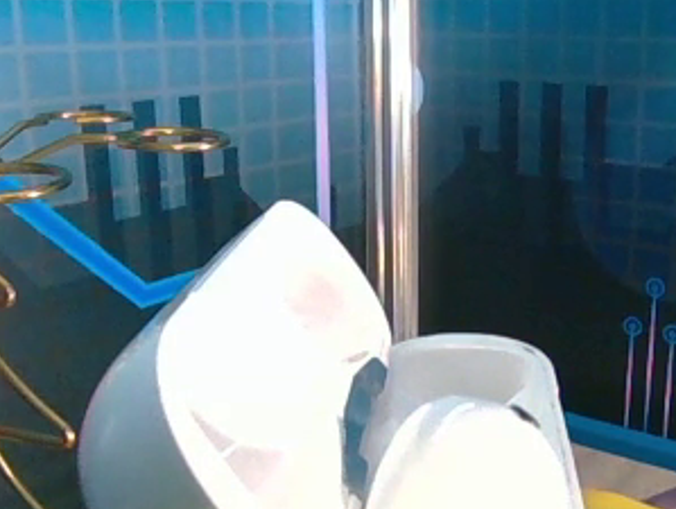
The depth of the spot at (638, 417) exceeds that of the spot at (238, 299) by 69.4 cm.
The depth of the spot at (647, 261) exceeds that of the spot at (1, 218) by 13.0 cm.
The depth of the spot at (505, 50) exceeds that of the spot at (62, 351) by 12.8 cm.
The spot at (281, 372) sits 7.6 cm from the camera.
